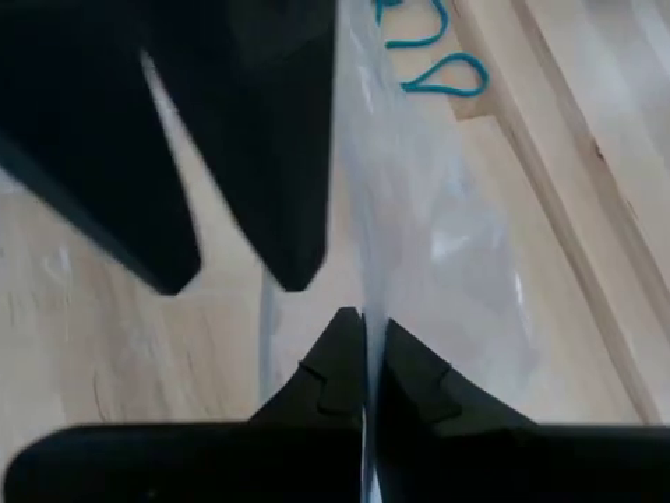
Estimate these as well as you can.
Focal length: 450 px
**Question:** the depth at the spot at (571,171), in m? Roughly is fine.
**Answer:** roughly 0.27 meters

**Question:** Checking: how far is the spot at (617,74) from my camera right now, in m? Roughly is fine.
**Answer:** roughly 0.30 meters

**Question:** What depth would a depth sensor at the camera report for the spot at (311,215), in m? Roughly is fine.
**Answer:** roughly 0.07 meters

**Question:** Distance of the spot at (584,273) from the lens, in m? Roughly is fine.
**Answer:** roughly 0.25 meters

**Question:** What is the depth value of the spot at (95,375), in m? Roughly is fine.
**Answer:** roughly 0.18 meters

**Question:** Which of these two is further from the camera: the spot at (277,264), the spot at (547,347)?
**Answer:** the spot at (547,347)

**Question:** Can you measure the spot at (547,347) to the spot at (584,273), in m? Roughly is fine.
**Answer:** roughly 0.05 meters

